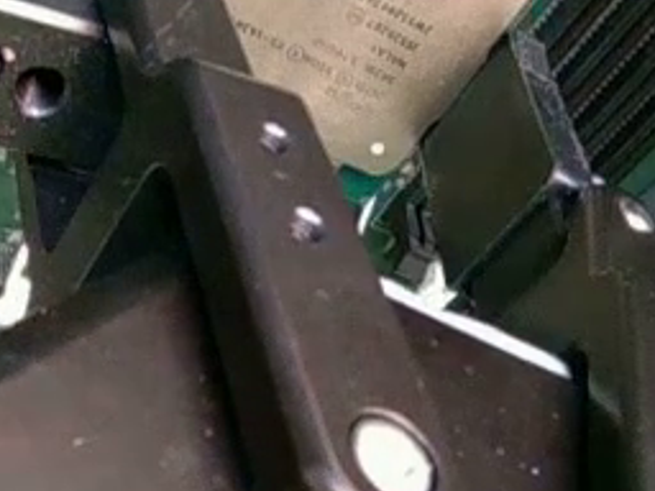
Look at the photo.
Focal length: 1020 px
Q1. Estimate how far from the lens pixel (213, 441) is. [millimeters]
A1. 77

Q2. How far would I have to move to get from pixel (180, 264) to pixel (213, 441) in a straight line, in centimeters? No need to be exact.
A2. 2

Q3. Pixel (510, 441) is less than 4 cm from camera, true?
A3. No.

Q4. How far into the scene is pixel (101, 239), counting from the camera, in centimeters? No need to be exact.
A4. 11

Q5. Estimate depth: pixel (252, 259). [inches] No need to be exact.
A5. 3

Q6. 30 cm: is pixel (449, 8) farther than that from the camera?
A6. No.

